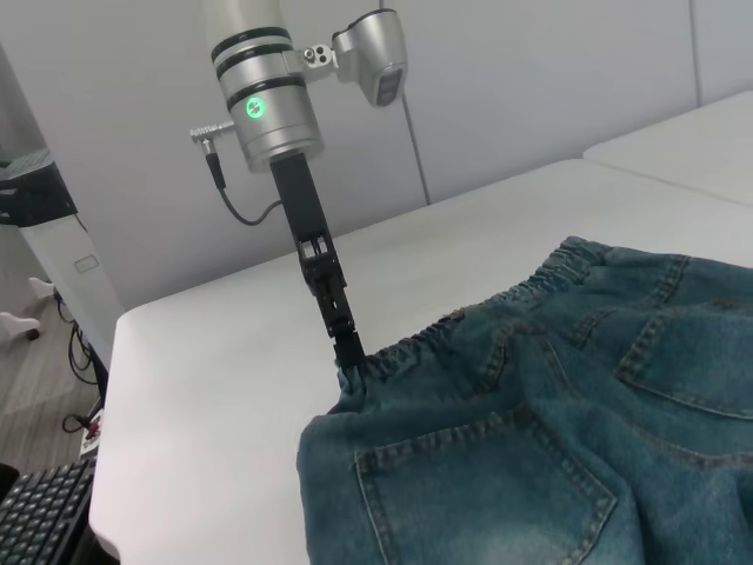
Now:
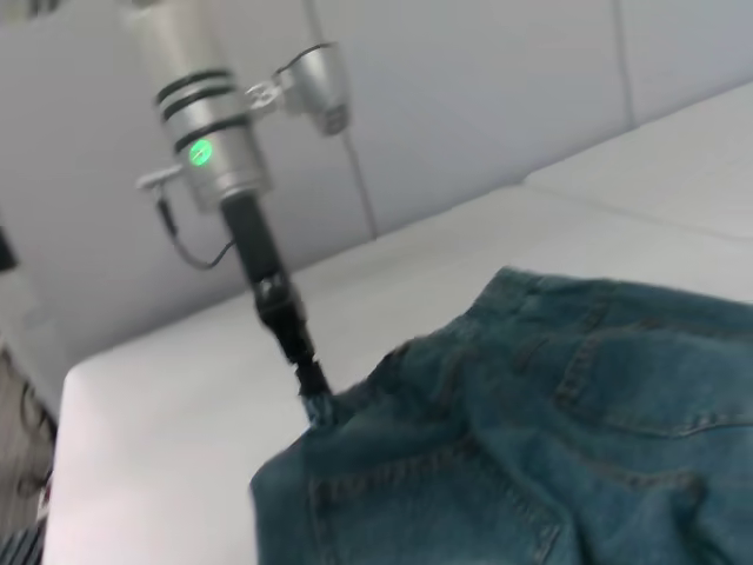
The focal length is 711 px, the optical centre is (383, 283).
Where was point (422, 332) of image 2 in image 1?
[474, 301]
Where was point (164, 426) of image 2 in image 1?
[211, 375]
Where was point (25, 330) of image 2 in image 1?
[77, 279]
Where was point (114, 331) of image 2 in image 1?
[165, 281]
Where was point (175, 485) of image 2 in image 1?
[221, 433]
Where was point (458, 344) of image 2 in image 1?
[514, 312]
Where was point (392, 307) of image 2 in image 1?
[445, 274]
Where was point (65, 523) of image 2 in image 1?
[110, 462]
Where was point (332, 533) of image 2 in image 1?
[377, 490]
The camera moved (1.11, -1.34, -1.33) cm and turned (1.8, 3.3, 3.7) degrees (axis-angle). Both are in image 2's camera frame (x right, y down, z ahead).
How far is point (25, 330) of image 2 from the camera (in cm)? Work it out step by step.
In image 1: (77, 279)
Lens distortion: small
Corrected for the turn = (77, 279) rotated by (-1.8, -3.3, -3.7) degrees = (28, 323)
Disparity in y = 323 - 330 = -7 px, too small to triangulate
Depth by eye: about 147.3 cm
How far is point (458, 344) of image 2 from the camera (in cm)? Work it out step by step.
In image 1: (514, 312)
Lens distortion: small
Corrected for the turn = (514, 312) rotated by (-1.8, -3.3, -3.7) degrees = (475, 327)
Disparity in x = 475 - 458 = 17 px
Pixels from centre = 475 - 383 = 92 px
Depth = (focal length * move right - pixels from centre * move ahead) / disparity = (711 * 1.11 - 92 * (-1.33)) / 17 = (789.21 - (-122.36)) / 17 = 911.57 / 17 = 53.6 cm
